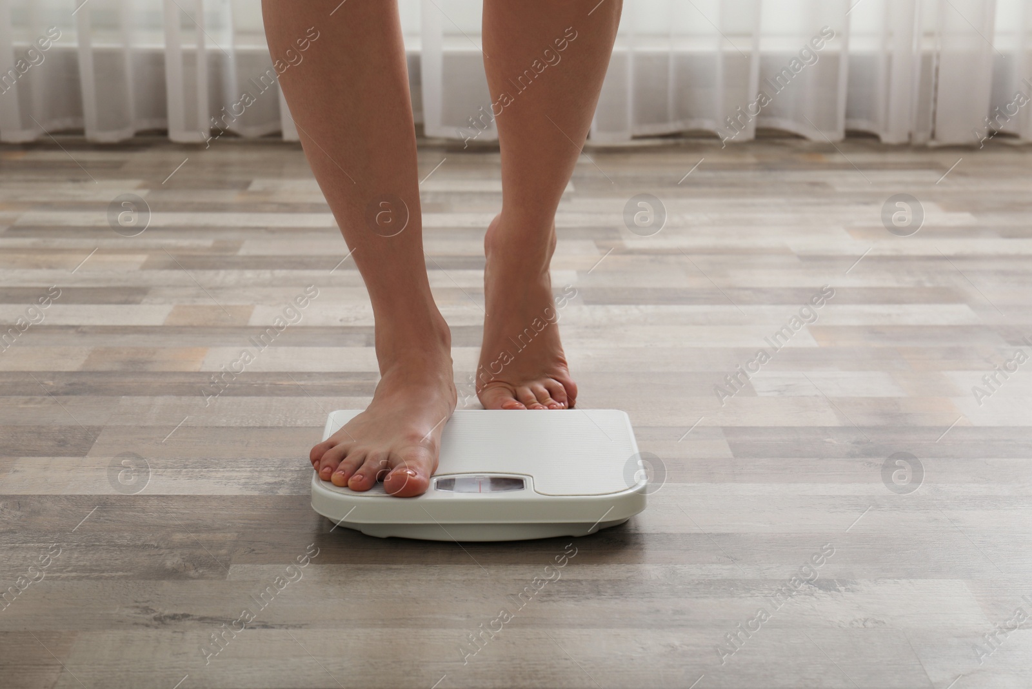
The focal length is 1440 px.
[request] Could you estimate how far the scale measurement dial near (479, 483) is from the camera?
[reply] About 116.8 centimeters.
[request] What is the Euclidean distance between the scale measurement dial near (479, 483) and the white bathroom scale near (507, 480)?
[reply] Estimated: 2.3 centimeters.
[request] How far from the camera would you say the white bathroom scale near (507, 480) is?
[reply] 117.2 centimeters, roughly.
